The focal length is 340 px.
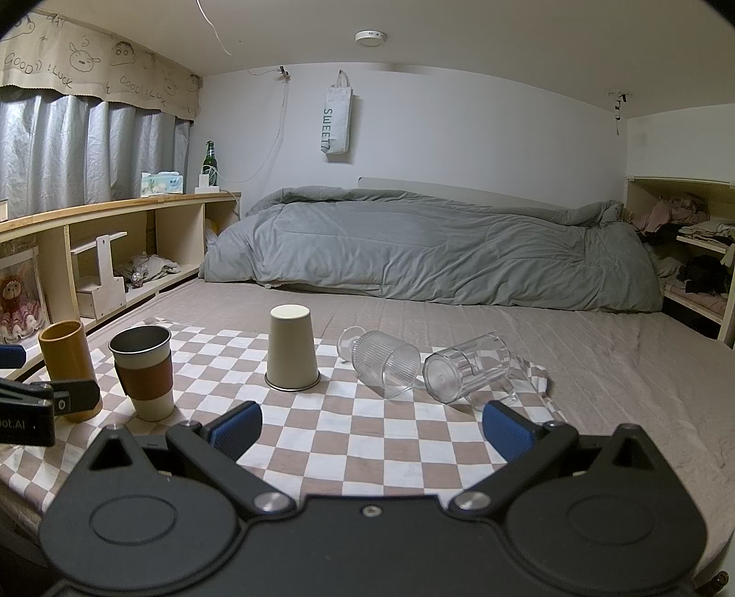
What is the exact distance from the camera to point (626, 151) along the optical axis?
50.65 inches

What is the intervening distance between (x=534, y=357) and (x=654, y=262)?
1101 millimetres

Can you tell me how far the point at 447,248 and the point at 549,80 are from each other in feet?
3.218

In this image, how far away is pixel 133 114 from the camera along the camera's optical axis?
0.920 meters

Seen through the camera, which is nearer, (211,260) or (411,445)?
(411,445)

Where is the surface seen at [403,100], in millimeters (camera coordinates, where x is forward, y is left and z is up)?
(1302, -125, 976)

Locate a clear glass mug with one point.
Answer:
(466, 368)

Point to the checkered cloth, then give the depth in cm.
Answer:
(359, 432), 38.7 cm

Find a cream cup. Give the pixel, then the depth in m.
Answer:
[293,348], 0.452 m

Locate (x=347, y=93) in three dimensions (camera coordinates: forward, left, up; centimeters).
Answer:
(122.7, 11.5, 95.7)

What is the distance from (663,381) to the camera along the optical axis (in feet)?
2.075

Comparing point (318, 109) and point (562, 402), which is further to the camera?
point (318, 109)

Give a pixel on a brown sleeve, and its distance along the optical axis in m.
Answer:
(145, 374), 0.323 m

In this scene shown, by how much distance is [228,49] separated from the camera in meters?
1.004

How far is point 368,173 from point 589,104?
1.220 m

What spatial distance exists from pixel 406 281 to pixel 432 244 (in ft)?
0.585

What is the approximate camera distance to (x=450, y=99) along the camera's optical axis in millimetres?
1289

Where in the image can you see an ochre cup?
[67,363]

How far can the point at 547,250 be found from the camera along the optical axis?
122.3 cm

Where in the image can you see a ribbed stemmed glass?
(384,363)

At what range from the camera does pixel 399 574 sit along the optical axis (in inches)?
1.55

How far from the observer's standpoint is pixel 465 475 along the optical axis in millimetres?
324

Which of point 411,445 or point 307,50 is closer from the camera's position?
point 411,445
